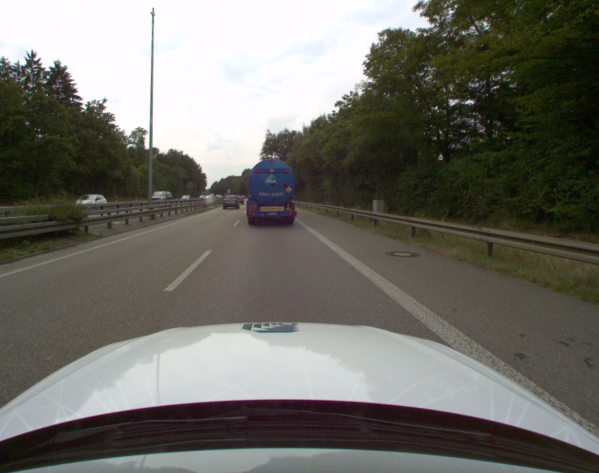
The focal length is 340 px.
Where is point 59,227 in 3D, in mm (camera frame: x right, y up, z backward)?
(-7834, 255, -10349)

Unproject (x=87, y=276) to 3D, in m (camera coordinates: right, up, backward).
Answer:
(-4.18, -0.77, -6.38)

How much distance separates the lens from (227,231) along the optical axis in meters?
14.8

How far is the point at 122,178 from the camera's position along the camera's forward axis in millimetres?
52078

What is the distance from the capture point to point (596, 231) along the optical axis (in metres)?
9.80

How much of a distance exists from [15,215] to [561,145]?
644 inches

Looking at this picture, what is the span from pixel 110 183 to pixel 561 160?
55854 mm

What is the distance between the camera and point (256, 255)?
29.3 feet

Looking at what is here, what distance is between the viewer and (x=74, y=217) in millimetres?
11032

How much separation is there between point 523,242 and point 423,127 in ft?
35.5

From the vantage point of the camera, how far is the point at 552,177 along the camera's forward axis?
36.4 feet

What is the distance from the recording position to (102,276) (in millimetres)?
6389

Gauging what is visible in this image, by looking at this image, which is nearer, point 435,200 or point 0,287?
point 0,287

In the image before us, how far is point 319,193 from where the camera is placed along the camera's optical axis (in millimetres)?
49241

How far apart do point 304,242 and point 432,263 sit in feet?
14.5

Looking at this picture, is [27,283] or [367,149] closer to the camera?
[27,283]

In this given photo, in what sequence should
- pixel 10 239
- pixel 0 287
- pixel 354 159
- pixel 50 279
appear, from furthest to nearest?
1. pixel 354 159
2. pixel 10 239
3. pixel 50 279
4. pixel 0 287

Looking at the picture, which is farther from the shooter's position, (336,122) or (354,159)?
(336,122)

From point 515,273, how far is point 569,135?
803cm

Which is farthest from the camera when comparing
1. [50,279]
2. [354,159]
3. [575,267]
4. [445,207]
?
[354,159]

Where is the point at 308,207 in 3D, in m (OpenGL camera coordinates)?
(0.80, 3.32, -38.85)

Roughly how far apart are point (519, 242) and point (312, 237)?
6.62 meters

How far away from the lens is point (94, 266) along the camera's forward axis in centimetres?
723
